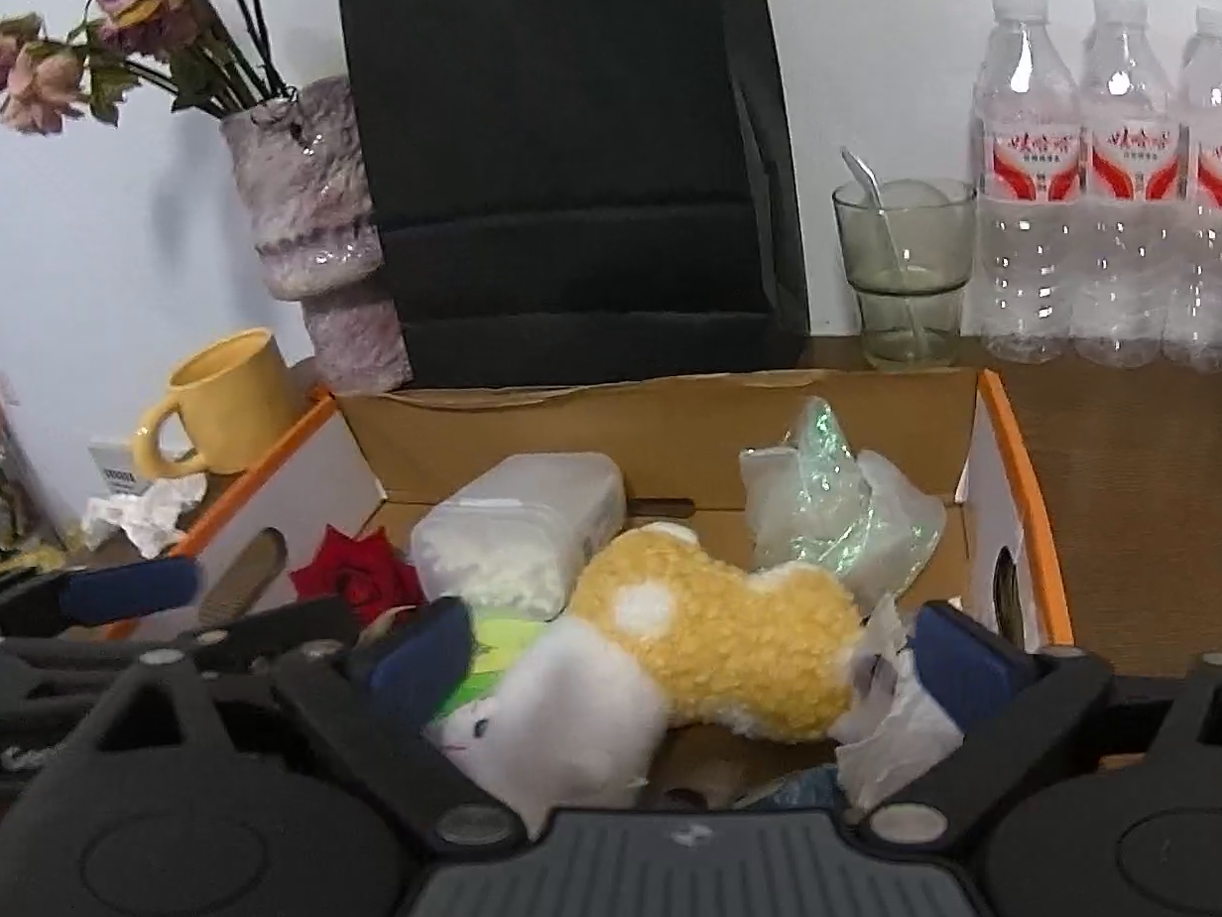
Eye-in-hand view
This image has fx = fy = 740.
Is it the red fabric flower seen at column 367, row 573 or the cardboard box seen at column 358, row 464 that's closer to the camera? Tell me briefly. The red fabric flower, I think.
